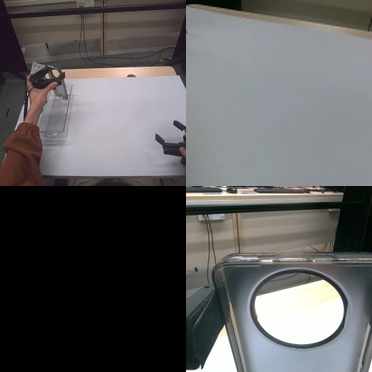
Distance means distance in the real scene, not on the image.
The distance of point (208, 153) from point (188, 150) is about 0.017 metres.
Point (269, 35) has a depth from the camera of 0.470 metres.
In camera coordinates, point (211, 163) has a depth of 0.217 metres.
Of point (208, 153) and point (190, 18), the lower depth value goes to point (208, 153).
